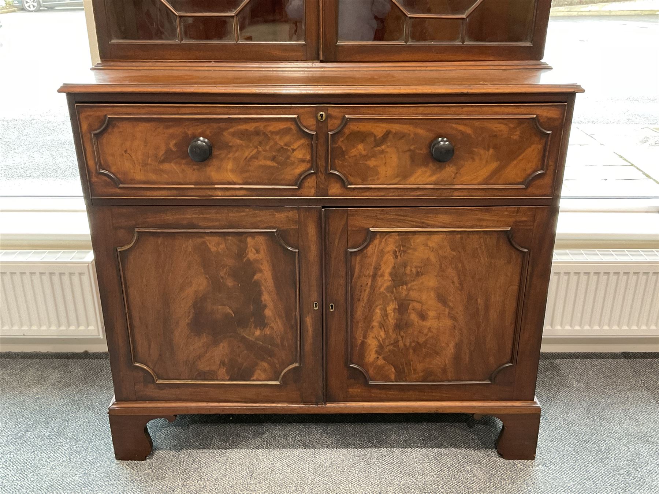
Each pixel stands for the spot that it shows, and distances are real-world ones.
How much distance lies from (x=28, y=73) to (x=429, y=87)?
157cm

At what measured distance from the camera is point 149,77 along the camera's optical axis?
150cm

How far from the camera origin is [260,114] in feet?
4.73

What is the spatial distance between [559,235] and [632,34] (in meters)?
0.76

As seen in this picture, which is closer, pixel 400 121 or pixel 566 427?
pixel 400 121

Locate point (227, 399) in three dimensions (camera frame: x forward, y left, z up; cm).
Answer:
(177, 30, -44)

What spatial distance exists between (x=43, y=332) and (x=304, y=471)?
3.57ft

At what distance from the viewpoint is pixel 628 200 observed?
231 cm

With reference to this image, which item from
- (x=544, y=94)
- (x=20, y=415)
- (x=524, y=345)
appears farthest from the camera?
(x=20, y=415)

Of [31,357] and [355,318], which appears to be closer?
[355,318]

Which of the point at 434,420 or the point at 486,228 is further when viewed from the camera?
the point at 434,420

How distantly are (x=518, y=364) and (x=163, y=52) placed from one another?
1.29 metres

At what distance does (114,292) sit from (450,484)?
3.54ft

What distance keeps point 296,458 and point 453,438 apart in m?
0.49

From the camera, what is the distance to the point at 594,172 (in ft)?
7.65

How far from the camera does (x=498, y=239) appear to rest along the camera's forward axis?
5.15ft

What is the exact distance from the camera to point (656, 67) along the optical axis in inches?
87.7

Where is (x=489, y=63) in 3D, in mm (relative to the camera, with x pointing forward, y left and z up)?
(1627, -426, 489)

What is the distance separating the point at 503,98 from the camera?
143 centimetres

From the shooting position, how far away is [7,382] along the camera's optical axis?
216cm

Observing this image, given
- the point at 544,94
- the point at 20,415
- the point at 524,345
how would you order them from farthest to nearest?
the point at 20,415 > the point at 524,345 > the point at 544,94

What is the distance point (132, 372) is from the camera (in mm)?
1728

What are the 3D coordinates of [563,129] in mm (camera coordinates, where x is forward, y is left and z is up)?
(1459, -557, 280)
